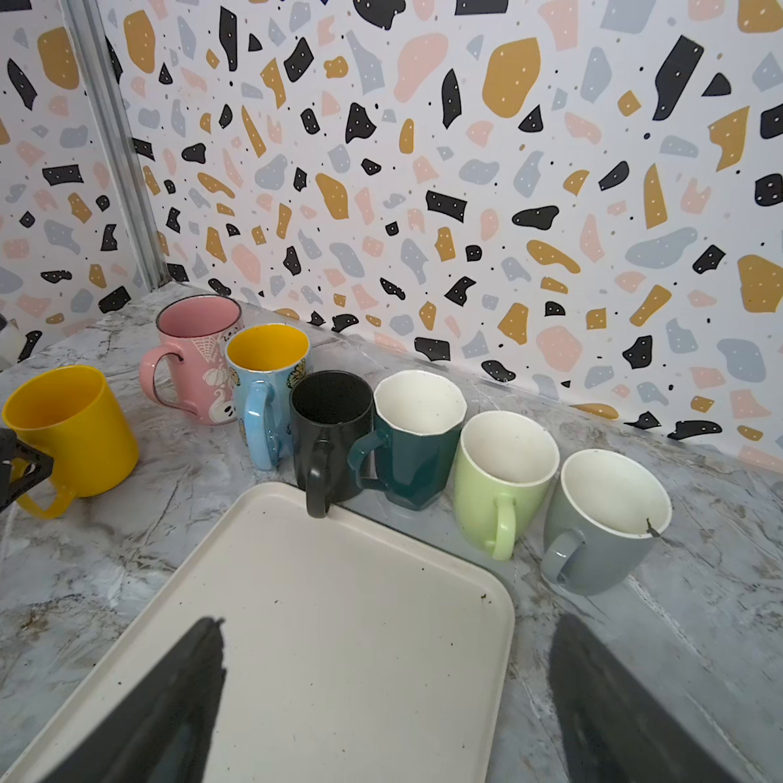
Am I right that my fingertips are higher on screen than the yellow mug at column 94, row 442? nope
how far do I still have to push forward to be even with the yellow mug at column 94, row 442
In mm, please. 279
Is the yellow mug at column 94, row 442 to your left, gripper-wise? yep
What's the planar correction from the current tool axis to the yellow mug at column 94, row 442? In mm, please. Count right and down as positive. [-263, 135]
